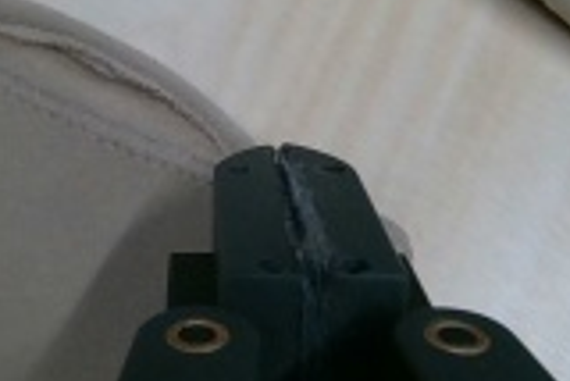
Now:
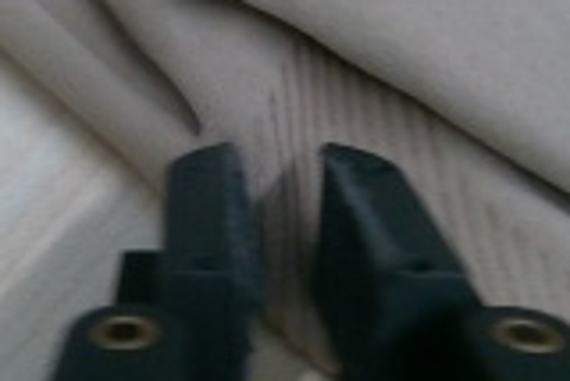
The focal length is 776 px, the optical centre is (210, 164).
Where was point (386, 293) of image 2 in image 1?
on the gripper
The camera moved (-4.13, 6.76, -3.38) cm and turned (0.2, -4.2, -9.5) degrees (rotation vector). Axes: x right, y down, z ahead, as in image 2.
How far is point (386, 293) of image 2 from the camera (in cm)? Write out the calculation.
Same point in image 1: it moves with the camera, so can't triangulate
Depth ≈ 7.2 cm
